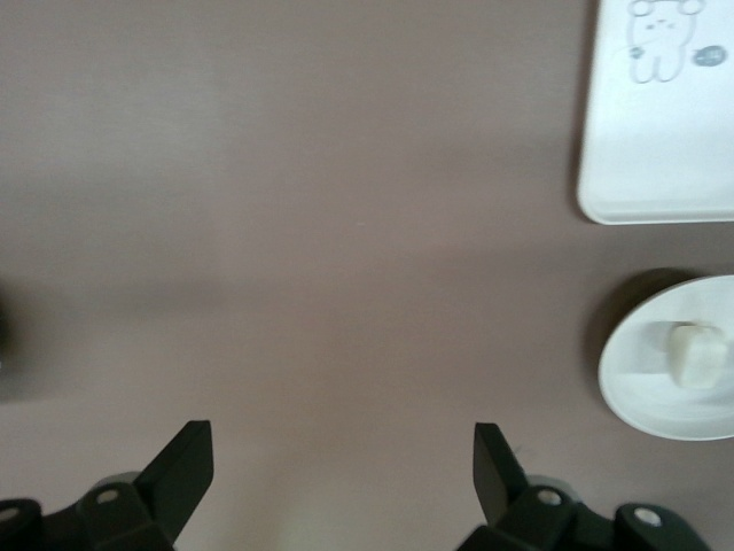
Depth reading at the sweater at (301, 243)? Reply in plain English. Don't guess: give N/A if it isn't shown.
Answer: N/A
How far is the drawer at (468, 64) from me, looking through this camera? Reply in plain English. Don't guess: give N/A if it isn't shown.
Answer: N/A
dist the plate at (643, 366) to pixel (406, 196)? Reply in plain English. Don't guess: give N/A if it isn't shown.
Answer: Best guess: 309 millimetres.
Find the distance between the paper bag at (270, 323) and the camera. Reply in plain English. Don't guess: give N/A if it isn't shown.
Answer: N/A
